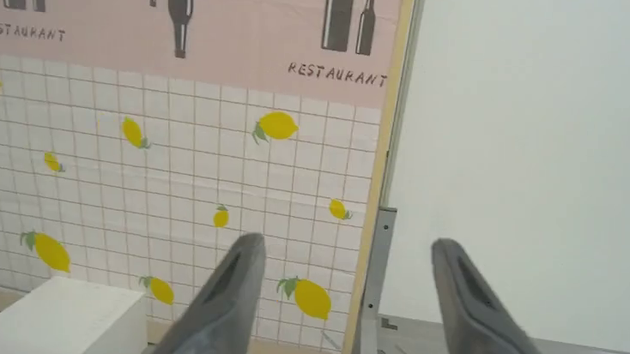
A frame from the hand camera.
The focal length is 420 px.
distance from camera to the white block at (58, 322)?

Approximately 810 mm.

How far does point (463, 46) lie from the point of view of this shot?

Approximately 870 mm.

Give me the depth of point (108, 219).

Approximately 899 mm.

